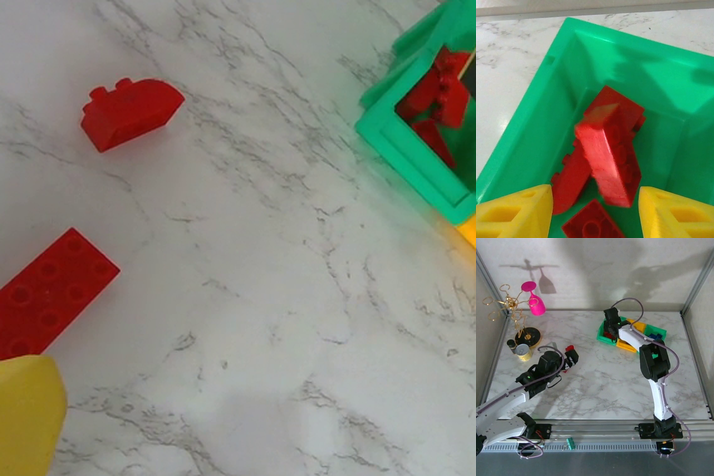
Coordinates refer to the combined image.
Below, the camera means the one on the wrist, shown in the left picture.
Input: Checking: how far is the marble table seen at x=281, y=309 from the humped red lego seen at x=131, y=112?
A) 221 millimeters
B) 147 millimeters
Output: B
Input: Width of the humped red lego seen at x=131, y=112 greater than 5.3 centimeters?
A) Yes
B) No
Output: B
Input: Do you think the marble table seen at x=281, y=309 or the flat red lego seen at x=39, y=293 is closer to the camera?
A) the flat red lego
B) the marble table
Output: A
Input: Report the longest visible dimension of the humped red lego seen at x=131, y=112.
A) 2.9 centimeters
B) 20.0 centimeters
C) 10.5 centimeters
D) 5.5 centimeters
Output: D
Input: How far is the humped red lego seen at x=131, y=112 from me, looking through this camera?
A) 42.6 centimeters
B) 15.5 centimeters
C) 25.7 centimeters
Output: C
